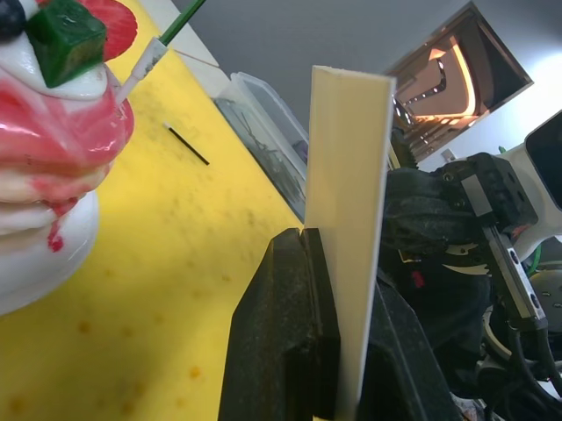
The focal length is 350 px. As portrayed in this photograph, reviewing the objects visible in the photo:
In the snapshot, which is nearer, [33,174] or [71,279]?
[33,174]

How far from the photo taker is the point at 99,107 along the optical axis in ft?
0.358

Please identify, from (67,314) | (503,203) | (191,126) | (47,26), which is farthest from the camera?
(191,126)

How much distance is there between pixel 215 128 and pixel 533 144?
10.65 inches

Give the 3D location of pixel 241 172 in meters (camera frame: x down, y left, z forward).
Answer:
(-0.038, 0.039, 0.339)

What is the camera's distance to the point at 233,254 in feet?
0.800

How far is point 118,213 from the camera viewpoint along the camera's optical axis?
18.1cm

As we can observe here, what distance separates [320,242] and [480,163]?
0.422 feet

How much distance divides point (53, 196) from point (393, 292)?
0.331ft

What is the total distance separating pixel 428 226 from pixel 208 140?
221 mm

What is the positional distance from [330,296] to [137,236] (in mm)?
148

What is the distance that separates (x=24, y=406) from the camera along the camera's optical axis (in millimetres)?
106

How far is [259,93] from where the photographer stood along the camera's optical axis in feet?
1.530

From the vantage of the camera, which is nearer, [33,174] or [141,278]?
[33,174]

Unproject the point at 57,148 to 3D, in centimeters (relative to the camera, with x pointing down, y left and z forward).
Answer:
(-1.7, 6.1, 9.4)

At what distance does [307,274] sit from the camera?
2.67 inches

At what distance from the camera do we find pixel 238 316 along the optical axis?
64mm

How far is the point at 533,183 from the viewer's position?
0.162 m

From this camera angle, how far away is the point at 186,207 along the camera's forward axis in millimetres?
233

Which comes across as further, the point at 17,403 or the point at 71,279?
the point at 71,279

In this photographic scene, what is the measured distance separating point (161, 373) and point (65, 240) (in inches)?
2.66

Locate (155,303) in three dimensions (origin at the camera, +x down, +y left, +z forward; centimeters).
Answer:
(4.4, 6.1, 16.7)

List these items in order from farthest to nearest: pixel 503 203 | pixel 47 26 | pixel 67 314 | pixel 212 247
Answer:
pixel 212 247, pixel 503 203, pixel 67 314, pixel 47 26
